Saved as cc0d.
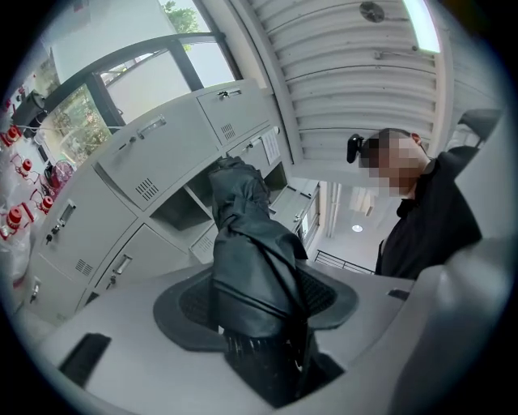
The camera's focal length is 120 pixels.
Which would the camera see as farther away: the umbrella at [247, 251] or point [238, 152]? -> Point [238, 152]
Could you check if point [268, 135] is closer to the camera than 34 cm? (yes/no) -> No
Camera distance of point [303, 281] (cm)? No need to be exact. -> 7 cm
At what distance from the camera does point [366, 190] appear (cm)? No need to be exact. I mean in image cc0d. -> 347 cm
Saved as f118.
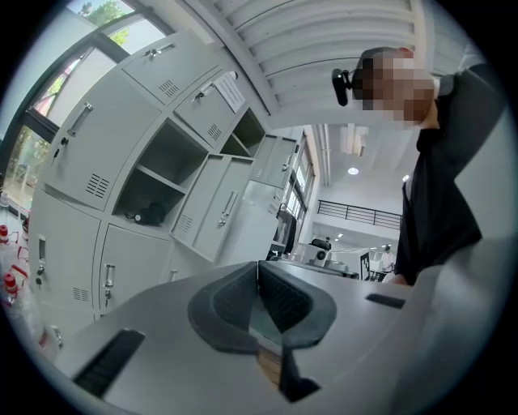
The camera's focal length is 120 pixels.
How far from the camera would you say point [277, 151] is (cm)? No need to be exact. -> 83 cm
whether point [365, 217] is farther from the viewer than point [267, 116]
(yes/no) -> Yes
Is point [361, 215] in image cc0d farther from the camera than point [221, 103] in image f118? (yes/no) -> Yes
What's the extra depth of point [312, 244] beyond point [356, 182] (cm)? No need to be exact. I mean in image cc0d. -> 403 cm
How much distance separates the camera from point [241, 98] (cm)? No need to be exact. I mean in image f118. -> 61 cm
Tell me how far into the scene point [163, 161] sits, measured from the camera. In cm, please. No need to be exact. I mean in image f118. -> 68 cm
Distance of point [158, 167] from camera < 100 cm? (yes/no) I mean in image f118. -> Yes
